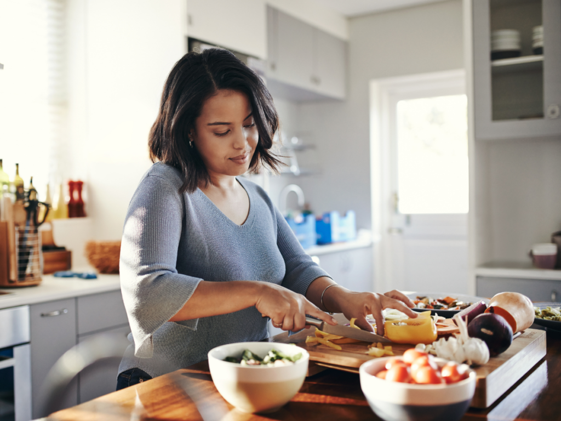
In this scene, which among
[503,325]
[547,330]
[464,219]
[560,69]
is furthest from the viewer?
[464,219]

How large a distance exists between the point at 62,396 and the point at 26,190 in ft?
2.90

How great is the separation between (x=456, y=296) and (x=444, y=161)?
9.27ft

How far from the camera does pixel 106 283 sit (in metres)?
2.23

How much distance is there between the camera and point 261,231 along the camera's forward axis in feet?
4.34

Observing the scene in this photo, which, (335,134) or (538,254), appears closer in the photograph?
(538,254)

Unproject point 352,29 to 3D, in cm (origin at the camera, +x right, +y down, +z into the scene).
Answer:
(61, -154, 434)

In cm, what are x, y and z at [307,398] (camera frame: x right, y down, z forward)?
(4, 30, 81)

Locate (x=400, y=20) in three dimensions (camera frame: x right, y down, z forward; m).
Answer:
(0.96, -1.53, 4.09)

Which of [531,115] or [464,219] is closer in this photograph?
[531,115]

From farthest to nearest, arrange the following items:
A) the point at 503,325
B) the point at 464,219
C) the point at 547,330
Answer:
the point at 464,219
the point at 547,330
the point at 503,325

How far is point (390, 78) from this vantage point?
415 centimetres

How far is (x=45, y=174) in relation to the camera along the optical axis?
9.66ft

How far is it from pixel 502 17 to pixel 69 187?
2.59m

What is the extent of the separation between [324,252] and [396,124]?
147 centimetres

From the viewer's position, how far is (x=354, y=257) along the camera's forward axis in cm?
393

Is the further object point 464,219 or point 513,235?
point 464,219

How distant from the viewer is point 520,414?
0.74 meters

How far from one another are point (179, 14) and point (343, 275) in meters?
2.12

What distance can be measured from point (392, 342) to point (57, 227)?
7.67 ft

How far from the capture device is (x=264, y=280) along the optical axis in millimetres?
1287

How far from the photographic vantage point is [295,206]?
450cm

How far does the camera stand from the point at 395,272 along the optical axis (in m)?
4.32
